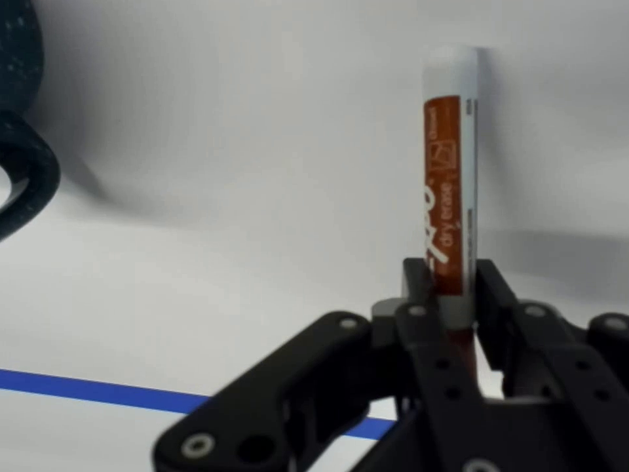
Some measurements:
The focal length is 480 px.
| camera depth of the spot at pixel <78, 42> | 19.5 centimetres |
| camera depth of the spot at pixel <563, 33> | 15.3 centimetres |
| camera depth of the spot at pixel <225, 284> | 25.6 centimetres |
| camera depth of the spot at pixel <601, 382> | 8.7 centimetres |
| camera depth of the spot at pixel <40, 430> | 39.3 centimetres |
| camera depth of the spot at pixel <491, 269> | 15.3 centimetres |
